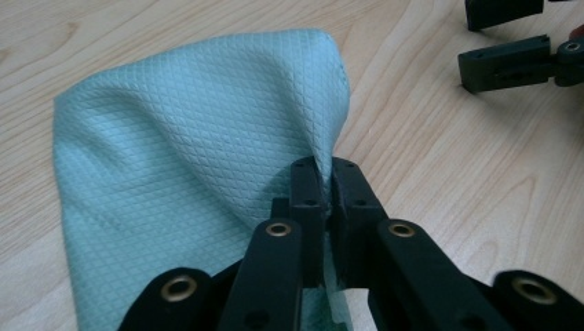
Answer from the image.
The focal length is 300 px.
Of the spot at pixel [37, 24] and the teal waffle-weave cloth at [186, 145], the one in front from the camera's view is the teal waffle-weave cloth at [186, 145].
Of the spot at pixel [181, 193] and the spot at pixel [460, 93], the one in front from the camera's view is the spot at pixel [181, 193].
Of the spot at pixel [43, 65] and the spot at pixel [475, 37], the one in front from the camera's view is the spot at pixel [43, 65].
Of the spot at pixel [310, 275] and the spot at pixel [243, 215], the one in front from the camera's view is the spot at pixel [310, 275].
